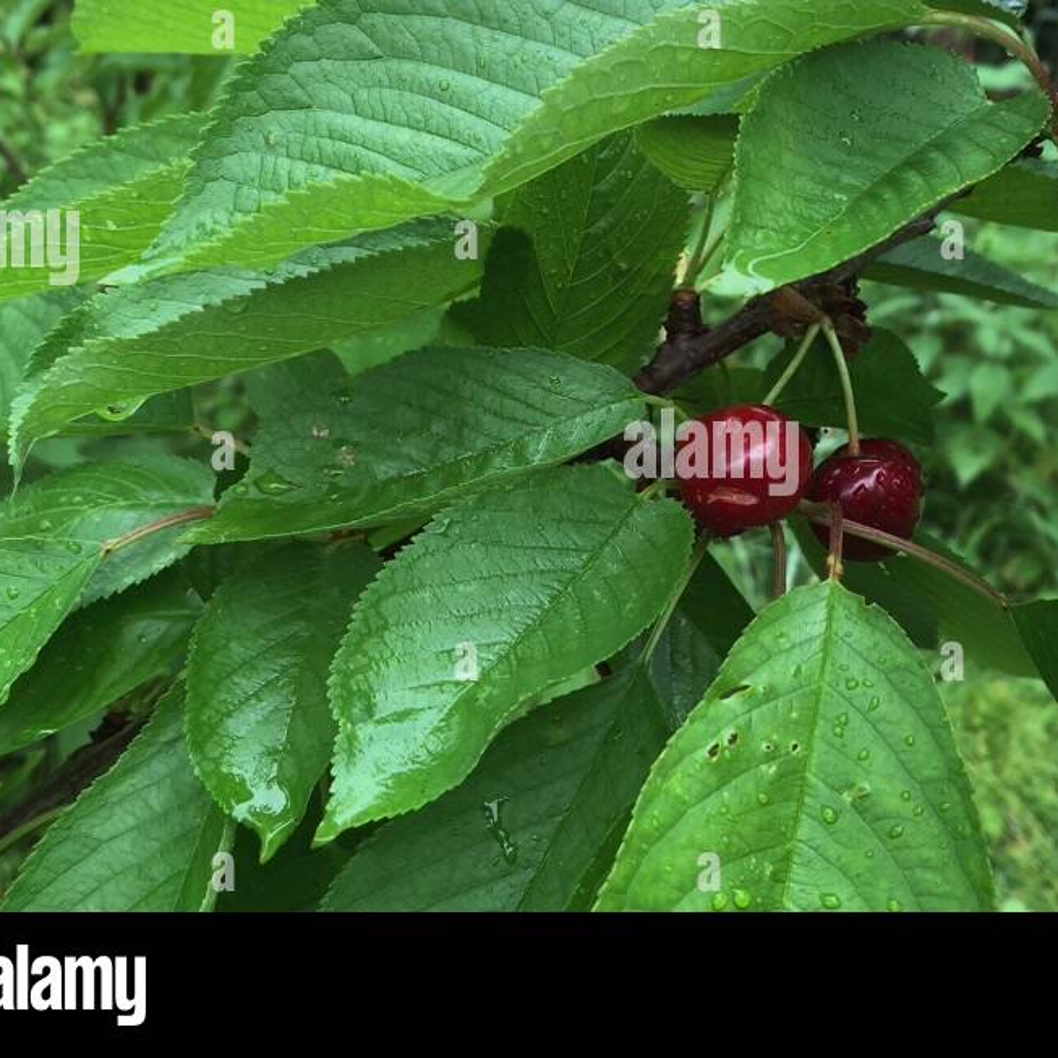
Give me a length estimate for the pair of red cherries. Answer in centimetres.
3.5 cm

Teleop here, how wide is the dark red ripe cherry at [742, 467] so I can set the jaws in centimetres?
2.0 cm

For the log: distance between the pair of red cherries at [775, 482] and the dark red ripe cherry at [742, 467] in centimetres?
0.6 cm

